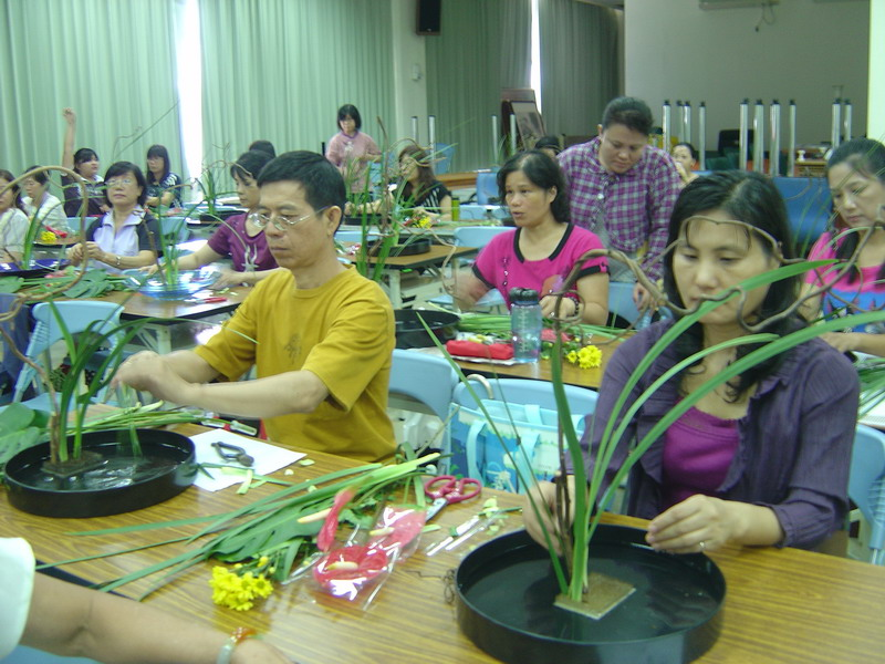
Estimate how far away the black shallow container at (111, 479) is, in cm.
157.5
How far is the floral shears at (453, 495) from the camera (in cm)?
154.2
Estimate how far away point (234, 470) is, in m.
1.750
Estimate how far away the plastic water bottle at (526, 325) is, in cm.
261.5
